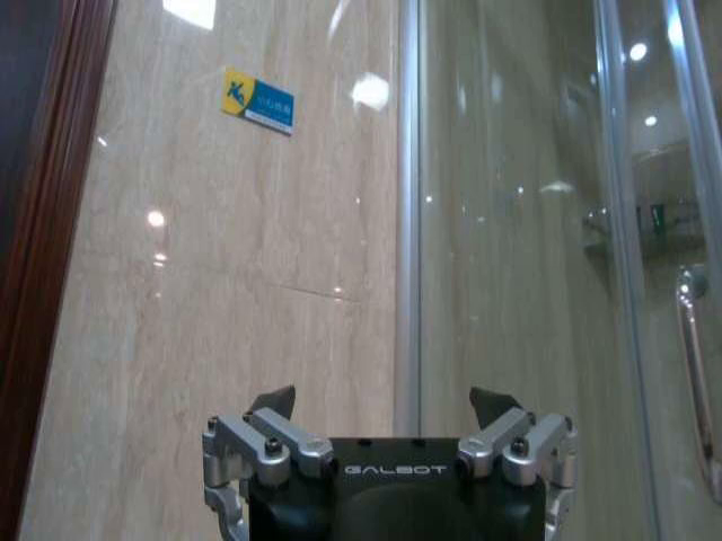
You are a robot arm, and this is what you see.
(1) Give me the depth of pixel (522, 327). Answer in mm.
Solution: Pixel (522, 327) sits about 509 millimeters away.
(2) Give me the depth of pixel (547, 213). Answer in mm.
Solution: Pixel (547, 213) sits about 503 millimeters away.
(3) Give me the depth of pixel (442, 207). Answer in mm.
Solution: Pixel (442, 207) sits about 701 millimeters away.
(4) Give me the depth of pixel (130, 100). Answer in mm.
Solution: Pixel (130, 100) sits about 541 millimeters away.
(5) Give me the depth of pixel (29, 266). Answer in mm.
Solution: Pixel (29, 266) sits about 441 millimeters away.
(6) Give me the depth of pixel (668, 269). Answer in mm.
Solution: Pixel (668, 269) sits about 364 millimeters away.
